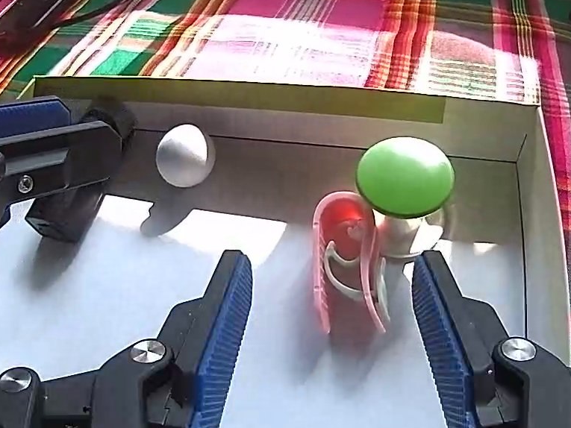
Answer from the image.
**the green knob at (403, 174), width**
It measures about 33 mm.

